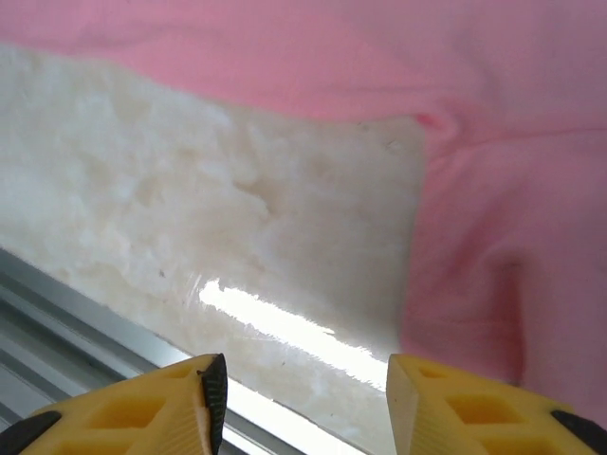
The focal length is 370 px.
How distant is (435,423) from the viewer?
0.204 feet

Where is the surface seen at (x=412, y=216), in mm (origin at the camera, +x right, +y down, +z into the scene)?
(43, -6, 147)

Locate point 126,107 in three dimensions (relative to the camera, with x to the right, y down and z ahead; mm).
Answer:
(-91, -64, 190)

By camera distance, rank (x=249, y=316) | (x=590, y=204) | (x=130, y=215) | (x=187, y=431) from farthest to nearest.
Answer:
(x=130, y=215) → (x=249, y=316) → (x=590, y=204) → (x=187, y=431)

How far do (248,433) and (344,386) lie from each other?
0.053 metres

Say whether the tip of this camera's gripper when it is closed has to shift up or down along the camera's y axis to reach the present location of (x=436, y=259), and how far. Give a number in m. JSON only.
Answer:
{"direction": "up", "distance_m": 0.025}

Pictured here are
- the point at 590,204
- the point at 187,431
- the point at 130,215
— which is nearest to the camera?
the point at 187,431

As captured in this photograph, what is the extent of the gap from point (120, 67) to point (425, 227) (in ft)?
0.560

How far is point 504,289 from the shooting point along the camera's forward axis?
13.7 centimetres

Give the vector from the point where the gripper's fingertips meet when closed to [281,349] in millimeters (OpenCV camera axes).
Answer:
(-11, 17, 71)

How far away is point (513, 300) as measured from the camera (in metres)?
0.136

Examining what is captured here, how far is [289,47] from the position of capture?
0.533ft

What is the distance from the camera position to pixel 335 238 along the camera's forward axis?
0.515 feet

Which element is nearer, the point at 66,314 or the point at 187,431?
the point at 187,431

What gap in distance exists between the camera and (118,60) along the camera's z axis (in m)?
0.191

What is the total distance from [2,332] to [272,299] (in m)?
0.175

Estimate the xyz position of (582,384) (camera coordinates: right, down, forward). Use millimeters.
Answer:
(98, 54, 130)

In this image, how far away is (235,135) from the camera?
171 mm

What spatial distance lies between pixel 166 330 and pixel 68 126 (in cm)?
12.4

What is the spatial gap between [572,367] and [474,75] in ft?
0.367

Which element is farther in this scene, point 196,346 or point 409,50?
point 196,346

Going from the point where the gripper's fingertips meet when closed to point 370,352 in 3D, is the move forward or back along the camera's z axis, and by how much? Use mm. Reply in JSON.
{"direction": "forward", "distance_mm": 59}

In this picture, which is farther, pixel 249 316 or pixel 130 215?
pixel 130 215

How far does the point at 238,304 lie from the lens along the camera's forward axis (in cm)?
17.1

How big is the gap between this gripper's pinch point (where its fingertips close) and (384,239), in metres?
0.073

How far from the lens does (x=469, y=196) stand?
14.1 centimetres

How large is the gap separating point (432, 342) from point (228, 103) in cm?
13.6
